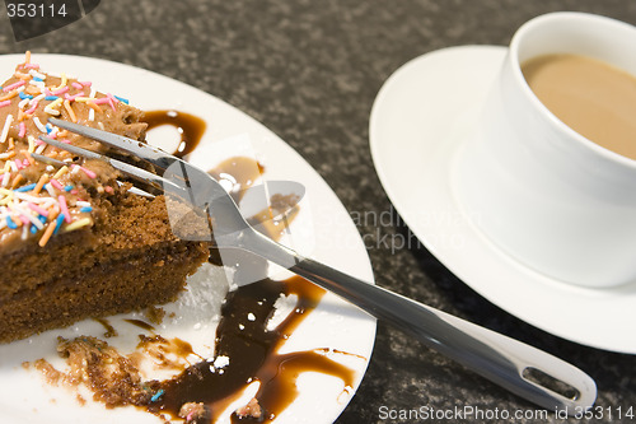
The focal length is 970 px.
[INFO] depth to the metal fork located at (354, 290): 0.271 m.
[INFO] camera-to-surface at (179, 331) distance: 0.270 m.
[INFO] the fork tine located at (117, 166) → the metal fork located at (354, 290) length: 0.074 m.
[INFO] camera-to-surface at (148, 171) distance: 0.271 m.
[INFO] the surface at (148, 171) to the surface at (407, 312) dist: 0.083 m.
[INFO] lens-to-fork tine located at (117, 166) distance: 0.261 m.
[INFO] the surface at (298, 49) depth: 0.378 m.
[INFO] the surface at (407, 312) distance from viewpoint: 0.271 m.
